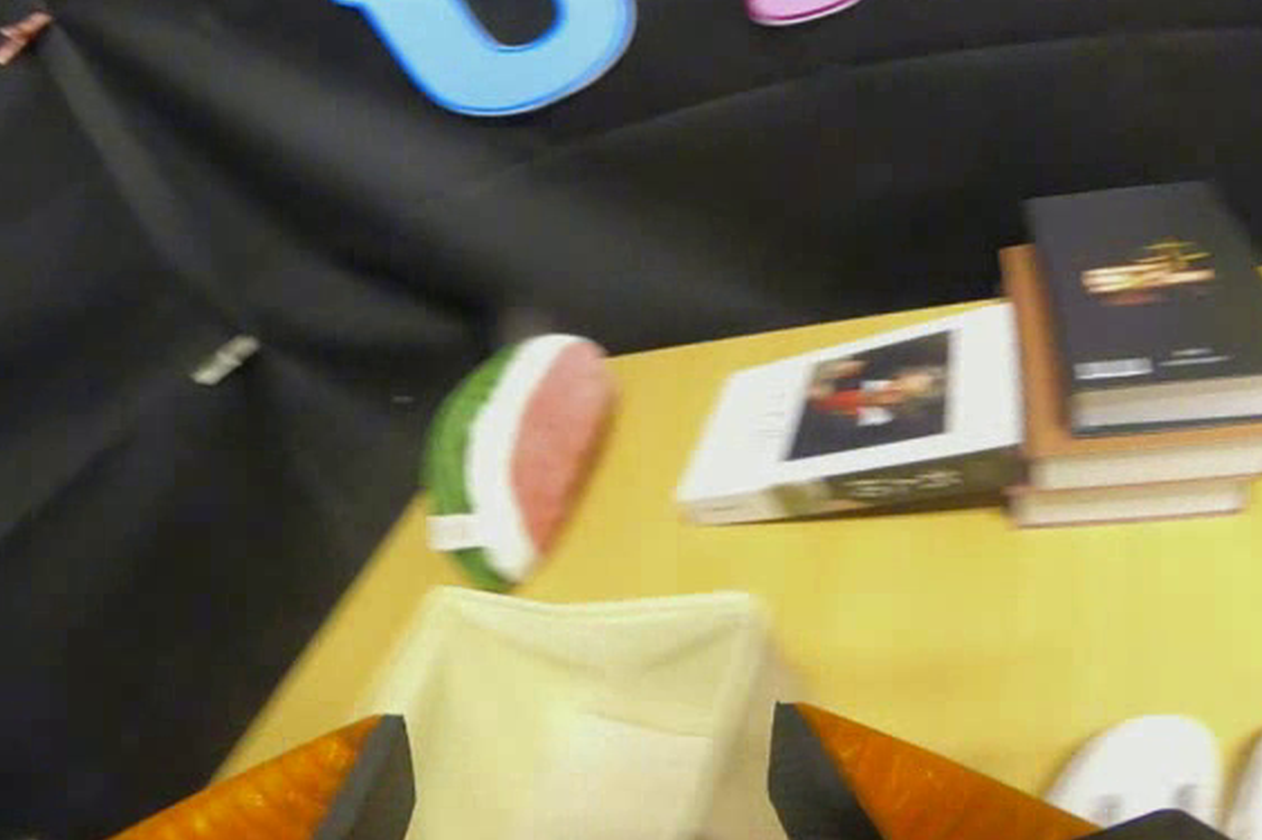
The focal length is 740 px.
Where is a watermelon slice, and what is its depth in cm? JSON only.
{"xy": [525, 415], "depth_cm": 61.1}
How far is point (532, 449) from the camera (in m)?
0.603
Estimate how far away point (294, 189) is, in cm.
83.6
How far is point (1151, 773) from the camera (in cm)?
23.9
